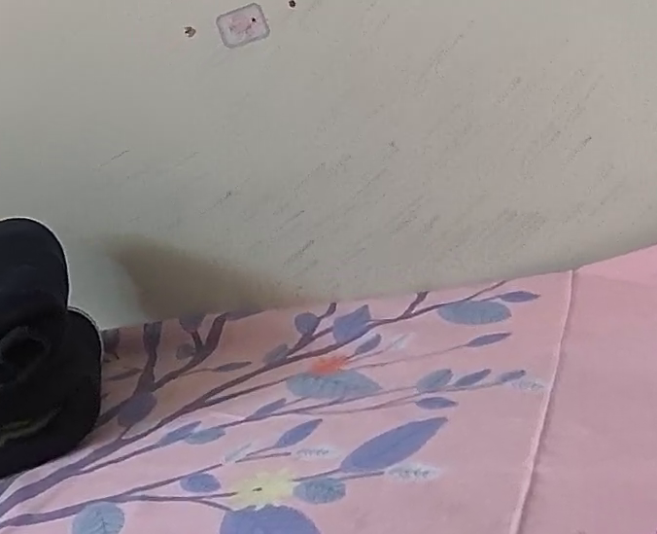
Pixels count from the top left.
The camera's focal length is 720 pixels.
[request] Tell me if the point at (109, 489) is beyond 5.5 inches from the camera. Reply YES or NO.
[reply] YES
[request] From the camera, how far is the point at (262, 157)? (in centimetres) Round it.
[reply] 44 centimetres
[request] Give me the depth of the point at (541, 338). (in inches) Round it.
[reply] 14 inches
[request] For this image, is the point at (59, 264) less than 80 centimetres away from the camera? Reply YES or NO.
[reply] YES
